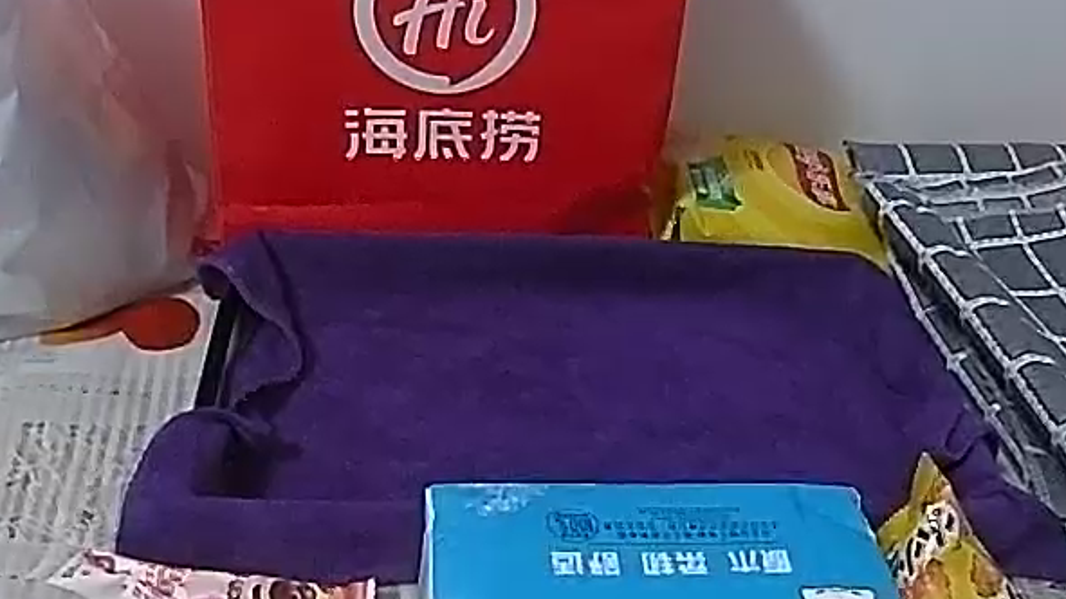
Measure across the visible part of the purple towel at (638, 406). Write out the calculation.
True span ≈ 33.5 cm
Edges: (201, 406), (973, 406)
Span in pixels = 973 - 201 = 772 px
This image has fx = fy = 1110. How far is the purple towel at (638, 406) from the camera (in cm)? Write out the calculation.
Depth = focal length × true span / span in pixels = 1110 × 33.5 / 772 = 48.2 cm
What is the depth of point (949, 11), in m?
0.632
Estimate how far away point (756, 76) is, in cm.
64.9
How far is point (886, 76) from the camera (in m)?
0.656
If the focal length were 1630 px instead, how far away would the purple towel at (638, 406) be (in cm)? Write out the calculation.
Depth = focal length × true span / span in pixels = 1630 × 33.5 / 772 = 70.7 cm
